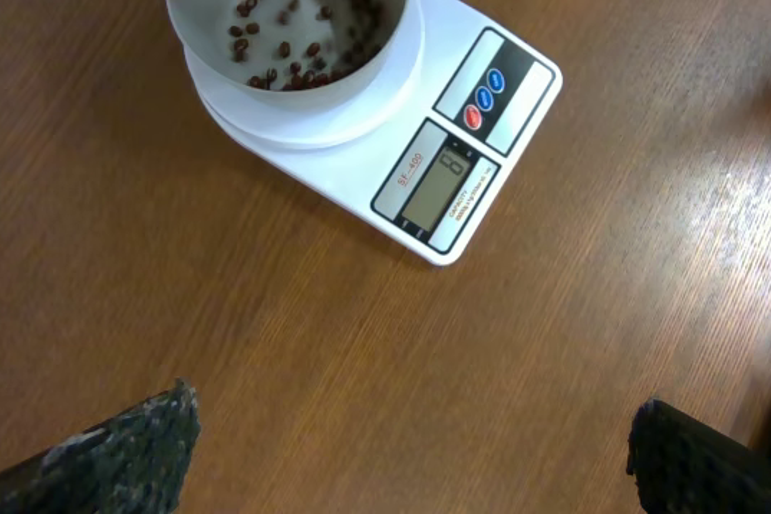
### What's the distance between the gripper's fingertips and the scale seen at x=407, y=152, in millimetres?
Straight-line range from the fingertips to the scale seen at x=407, y=152: 213 mm.

